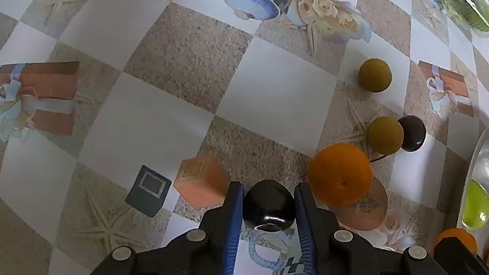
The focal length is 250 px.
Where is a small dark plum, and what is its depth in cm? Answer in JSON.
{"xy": [268, 209], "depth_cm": 11.6}
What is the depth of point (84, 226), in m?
0.109
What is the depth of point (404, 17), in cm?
21.2
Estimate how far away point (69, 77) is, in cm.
12.4
